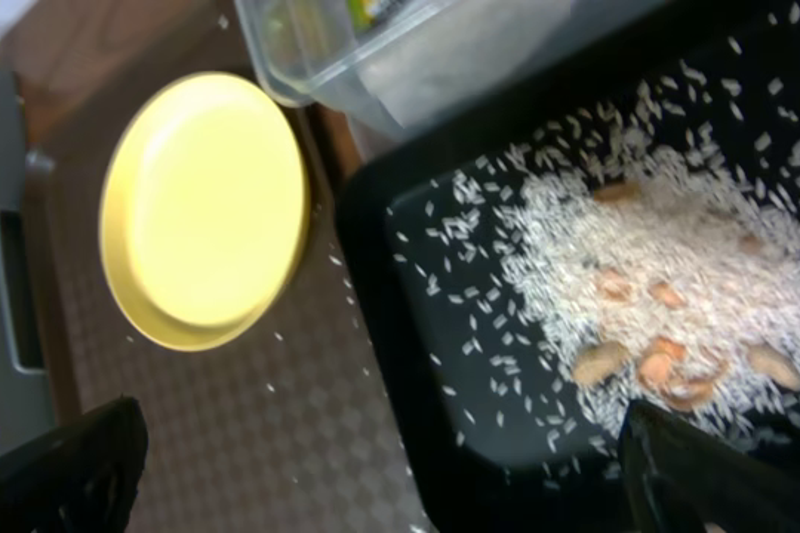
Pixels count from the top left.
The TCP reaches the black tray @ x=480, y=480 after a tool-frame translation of 2.0 in right, 5.0 in down and 4.0 in forward.
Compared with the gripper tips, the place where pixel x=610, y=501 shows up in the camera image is lower.
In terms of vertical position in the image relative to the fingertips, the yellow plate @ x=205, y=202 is further up.
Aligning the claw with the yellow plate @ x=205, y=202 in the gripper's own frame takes 4.7 in left and 1.1 in down.
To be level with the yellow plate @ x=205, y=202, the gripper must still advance 9.8 in.
